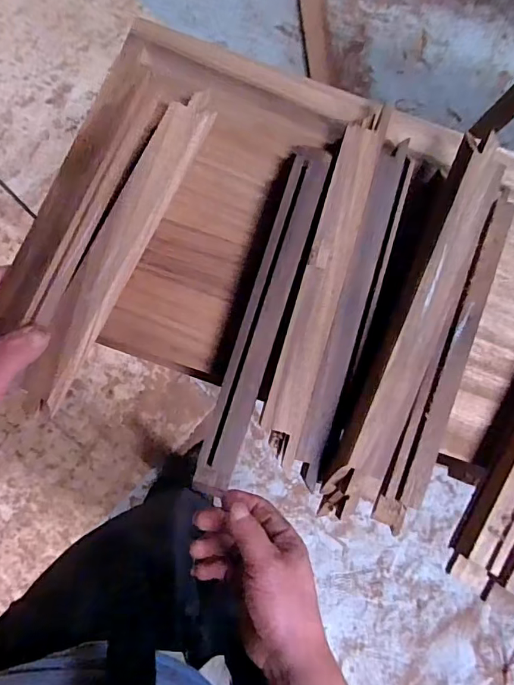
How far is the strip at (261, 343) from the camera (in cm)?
40.1
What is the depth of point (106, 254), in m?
0.391
